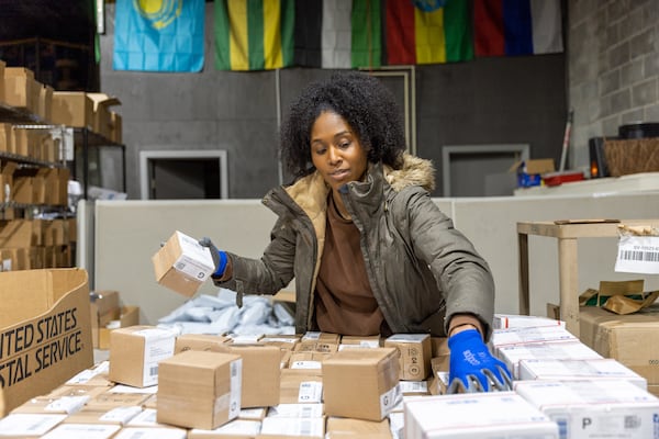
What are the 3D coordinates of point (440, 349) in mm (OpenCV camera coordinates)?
(273, 318, 1418)

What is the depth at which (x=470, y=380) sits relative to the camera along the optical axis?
3.38ft

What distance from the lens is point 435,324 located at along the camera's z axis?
1714 mm

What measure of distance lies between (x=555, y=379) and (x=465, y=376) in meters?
0.15

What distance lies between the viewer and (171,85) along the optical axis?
6469 millimetres

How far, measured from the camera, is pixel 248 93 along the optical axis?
6.49 m

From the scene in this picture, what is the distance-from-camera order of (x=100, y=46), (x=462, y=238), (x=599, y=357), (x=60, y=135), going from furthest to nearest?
(x=100, y=46) → (x=60, y=135) → (x=462, y=238) → (x=599, y=357)

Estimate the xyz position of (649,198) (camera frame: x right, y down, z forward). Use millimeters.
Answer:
(1782, -119, 3227)

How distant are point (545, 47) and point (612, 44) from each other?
106 centimetres

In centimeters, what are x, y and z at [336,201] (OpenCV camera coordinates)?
(2, -6, 185)

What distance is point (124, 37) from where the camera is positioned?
6.14 metres

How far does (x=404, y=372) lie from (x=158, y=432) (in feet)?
1.84

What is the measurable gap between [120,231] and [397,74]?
3797 millimetres

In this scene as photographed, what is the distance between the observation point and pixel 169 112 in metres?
6.50

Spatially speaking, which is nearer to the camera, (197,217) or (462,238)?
(462,238)

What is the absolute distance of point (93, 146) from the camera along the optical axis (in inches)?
243

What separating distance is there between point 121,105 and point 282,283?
17.1 ft

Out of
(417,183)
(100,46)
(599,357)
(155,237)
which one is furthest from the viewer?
(100,46)

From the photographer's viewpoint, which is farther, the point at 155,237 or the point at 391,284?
the point at 155,237

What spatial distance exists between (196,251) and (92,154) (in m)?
5.54

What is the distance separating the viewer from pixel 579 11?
5992 millimetres

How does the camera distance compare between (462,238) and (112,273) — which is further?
(112,273)

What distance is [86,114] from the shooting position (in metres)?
4.66
